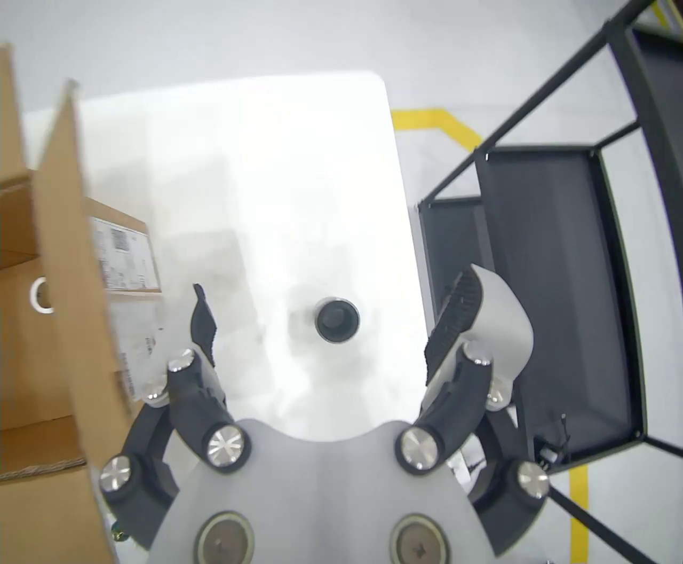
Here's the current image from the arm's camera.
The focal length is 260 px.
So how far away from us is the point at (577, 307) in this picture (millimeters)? 609 mm
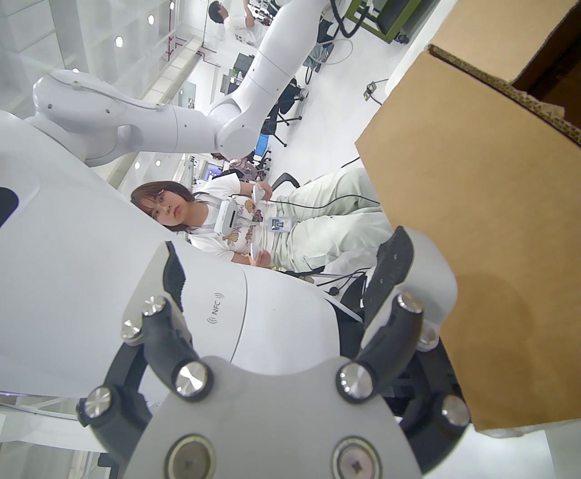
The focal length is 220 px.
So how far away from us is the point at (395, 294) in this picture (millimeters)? 79 mm
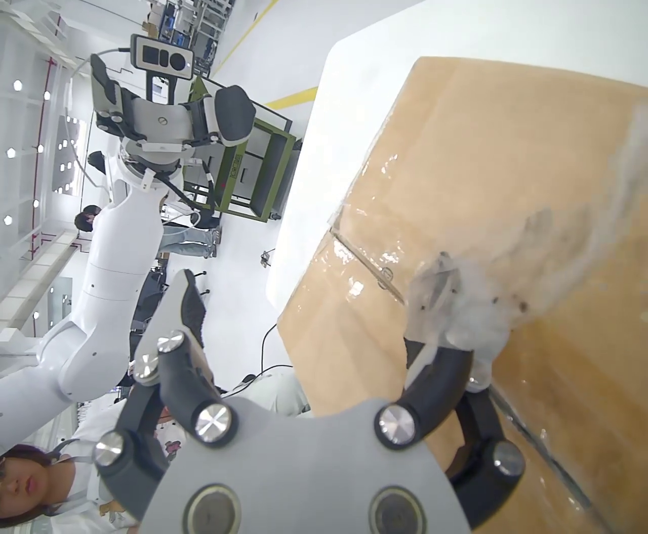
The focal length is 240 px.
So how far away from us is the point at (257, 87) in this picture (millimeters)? 2537 mm
